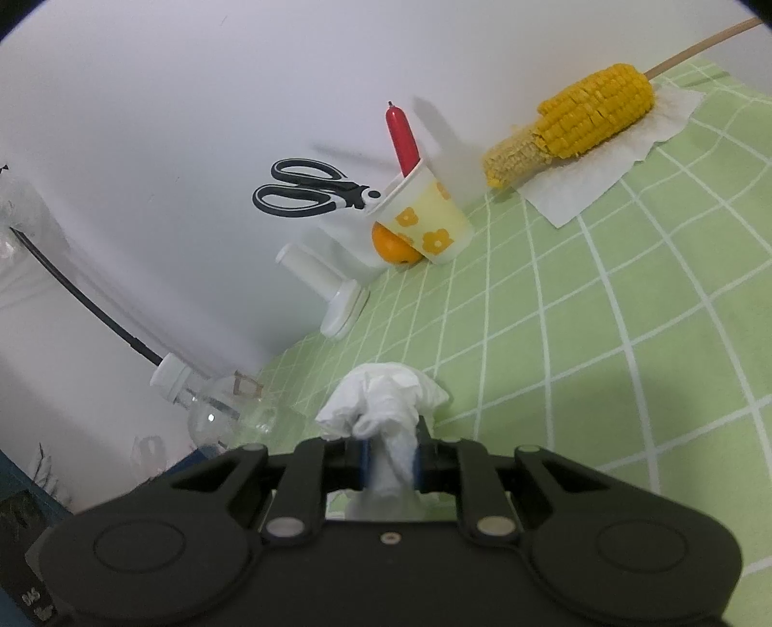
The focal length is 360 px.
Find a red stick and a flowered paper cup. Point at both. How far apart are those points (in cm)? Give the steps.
Red stick: at (403, 140), depth ≈ 27.5 cm
Flowered paper cup: at (416, 210), depth ≈ 27.6 cm
Gap in the image plane ≈ 6.7 cm
Depth gap = 27.6 − 27.5 = 0.1 cm
Total distance = √(gap in the image plane² + depth gap²) = √(6.7² + 0.1²) = 6.7 cm
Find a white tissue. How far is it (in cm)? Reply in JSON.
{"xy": [561, 192], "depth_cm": 22.3}
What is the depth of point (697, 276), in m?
0.100
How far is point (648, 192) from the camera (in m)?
0.148
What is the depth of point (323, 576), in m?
0.044
